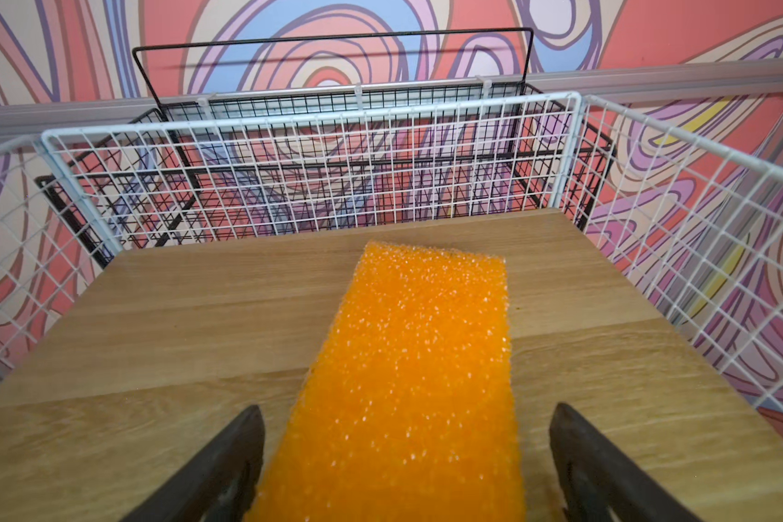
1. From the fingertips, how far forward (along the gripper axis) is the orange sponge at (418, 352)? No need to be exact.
0.02 metres.
